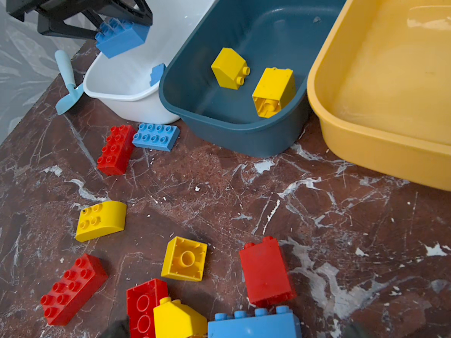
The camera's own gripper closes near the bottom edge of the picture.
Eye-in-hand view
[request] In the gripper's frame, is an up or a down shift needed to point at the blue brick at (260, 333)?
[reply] Shift down.
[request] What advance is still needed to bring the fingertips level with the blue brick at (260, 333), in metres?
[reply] 0.053 metres or so.
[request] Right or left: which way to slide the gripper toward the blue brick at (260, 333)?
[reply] Pretty sure it's right.
